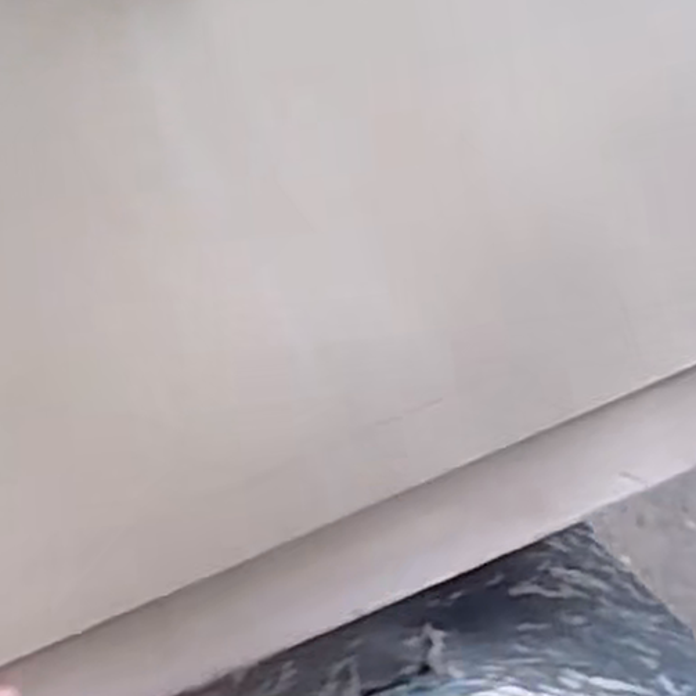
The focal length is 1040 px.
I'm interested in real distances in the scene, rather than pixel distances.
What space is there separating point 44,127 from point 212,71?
0.080 meters

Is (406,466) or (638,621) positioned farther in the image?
(638,621)

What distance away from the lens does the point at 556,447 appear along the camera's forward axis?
0.479 metres

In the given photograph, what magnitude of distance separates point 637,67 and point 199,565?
0.992 ft

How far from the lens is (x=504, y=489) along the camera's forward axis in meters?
0.475

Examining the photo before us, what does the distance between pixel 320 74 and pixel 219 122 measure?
0.165 ft

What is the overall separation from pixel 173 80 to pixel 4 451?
18.2cm

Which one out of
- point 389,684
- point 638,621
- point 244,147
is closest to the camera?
point 244,147

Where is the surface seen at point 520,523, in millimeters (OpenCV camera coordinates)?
(75, 76, 474)

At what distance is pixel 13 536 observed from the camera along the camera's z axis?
1.496ft

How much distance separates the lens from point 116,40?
1.483ft

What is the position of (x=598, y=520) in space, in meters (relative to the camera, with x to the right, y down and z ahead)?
(0.318, 0.218, 1.394)

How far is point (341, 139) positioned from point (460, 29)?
7.6 centimetres

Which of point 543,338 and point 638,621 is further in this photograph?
point 638,621

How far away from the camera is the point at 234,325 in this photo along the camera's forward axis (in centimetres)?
46.1

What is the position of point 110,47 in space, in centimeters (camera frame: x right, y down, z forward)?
(-10.7, -13.6, 45.2)

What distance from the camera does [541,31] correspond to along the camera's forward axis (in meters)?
0.477

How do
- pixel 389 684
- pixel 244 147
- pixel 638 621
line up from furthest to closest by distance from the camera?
1. pixel 638 621
2. pixel 389 684
3. pixel 244 147

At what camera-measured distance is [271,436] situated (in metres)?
0.465

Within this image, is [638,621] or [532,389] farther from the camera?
[638,621]

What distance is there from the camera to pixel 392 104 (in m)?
0.460

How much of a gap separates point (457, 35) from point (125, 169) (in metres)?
0.163

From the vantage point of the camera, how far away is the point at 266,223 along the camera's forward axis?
0.456 m
